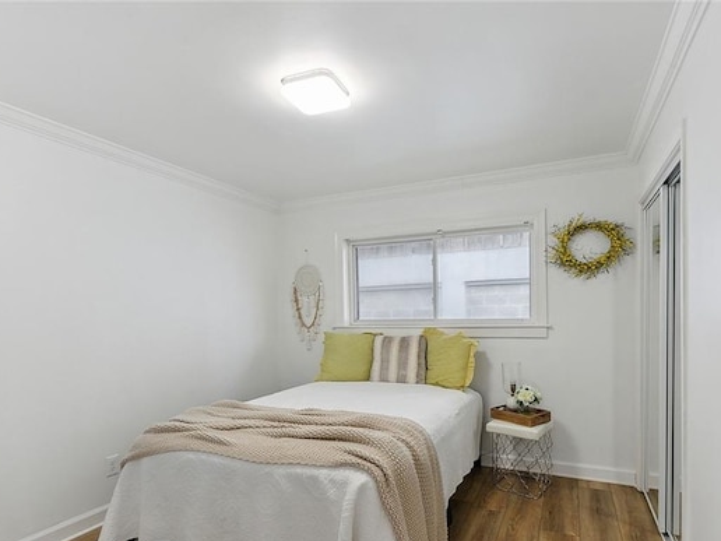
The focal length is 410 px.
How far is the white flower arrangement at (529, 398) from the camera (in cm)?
296.5
